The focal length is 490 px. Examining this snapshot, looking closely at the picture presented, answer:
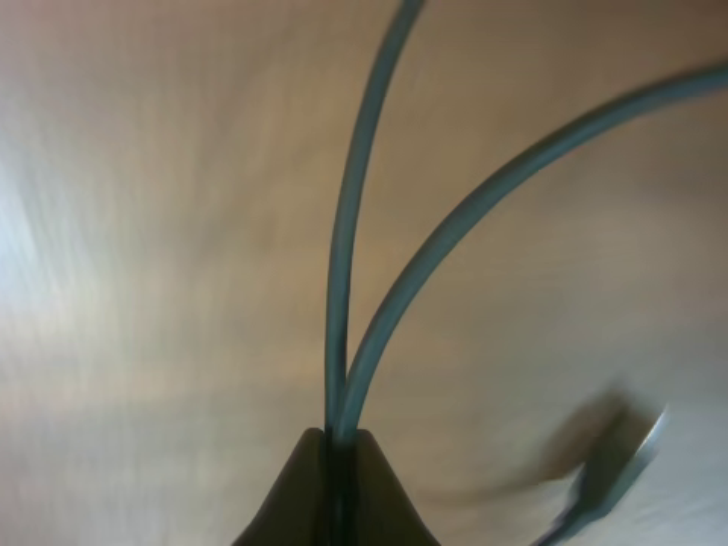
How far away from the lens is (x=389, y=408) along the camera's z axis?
6.92 inches

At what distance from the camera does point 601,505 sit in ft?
0.598

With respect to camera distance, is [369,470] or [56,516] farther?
[56,516]

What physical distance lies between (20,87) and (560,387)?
215 millimetres

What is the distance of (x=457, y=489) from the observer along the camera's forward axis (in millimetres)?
180

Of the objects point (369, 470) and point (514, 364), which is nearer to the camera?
point (369, 470)

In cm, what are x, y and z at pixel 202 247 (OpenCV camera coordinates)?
(-5.6, -0.9, 16.8)

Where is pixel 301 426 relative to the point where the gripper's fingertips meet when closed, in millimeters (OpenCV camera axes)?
(-18, 21, 81)

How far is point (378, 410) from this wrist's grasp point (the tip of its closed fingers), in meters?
0.083

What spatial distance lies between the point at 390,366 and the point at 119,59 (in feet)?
0.460

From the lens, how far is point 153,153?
0.165 m

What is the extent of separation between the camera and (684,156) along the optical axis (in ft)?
0.563

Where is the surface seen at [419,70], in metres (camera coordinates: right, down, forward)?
(0.018, -0.068, 0.166)

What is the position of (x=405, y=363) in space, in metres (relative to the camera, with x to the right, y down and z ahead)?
(0.014, 0.032, 0.174)

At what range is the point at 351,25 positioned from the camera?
0.537 ft

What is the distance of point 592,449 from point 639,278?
2.50 inches

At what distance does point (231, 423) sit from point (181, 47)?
132 mm

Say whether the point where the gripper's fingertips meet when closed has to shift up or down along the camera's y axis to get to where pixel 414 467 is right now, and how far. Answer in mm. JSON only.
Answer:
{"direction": "down", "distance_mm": 36}

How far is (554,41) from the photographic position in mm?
167

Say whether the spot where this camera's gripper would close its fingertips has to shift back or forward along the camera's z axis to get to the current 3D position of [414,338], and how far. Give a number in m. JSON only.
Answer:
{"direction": "forward", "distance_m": 0.078}

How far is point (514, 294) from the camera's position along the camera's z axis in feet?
0.567

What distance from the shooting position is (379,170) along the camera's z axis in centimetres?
16.8

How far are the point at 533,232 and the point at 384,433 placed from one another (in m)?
0.087

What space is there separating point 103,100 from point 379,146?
0.096 m
